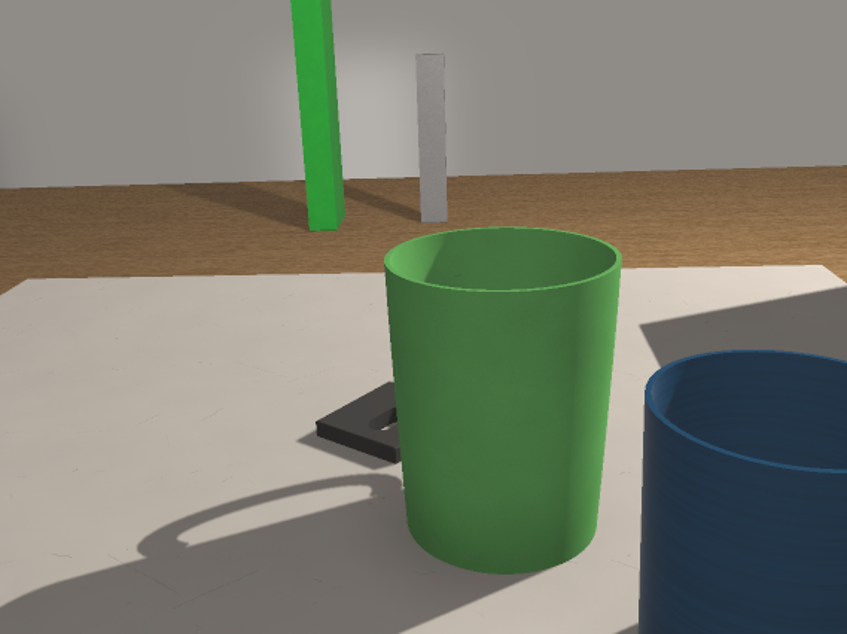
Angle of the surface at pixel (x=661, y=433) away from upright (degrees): 1
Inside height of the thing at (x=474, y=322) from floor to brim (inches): 5
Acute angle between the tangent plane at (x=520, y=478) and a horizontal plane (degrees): 88
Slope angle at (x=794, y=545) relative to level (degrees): 88
